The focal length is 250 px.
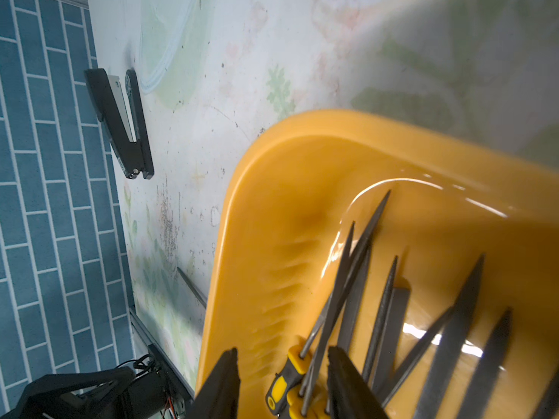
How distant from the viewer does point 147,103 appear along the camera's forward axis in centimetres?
35.5

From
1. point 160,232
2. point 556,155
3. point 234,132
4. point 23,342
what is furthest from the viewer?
point 23,342

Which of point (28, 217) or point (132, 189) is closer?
point (132, 189)

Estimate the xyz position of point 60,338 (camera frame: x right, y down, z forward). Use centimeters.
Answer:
(-51.2, 28.1, 57.9)

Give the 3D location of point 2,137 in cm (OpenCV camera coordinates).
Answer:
(-57.0, -13.8, 51.4)

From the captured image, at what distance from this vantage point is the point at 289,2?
0.151 m

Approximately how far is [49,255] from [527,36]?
0.781m

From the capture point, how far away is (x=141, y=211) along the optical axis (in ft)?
1.480

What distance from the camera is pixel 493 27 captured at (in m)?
0.088

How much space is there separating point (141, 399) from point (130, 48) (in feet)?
1.644

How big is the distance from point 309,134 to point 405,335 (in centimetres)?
10.2

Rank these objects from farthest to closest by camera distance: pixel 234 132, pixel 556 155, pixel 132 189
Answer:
1. pixel 132 189
2. pixel 234 132
3. pixel 556 155

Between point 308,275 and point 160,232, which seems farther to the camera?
point 160,232

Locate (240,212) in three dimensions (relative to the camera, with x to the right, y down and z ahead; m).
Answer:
(-0.015, 0.001, 0.100)

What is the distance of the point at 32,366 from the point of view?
21.50 inches

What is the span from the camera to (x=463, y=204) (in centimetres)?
9.6

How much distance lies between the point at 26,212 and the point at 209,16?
0.605 m

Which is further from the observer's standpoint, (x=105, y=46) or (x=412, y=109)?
(x=105, y=46)

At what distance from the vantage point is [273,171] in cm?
8.9

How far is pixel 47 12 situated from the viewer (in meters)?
0.563

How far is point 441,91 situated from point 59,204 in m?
0.742

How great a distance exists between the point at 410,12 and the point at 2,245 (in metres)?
0.760

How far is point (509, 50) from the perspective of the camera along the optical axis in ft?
0.284
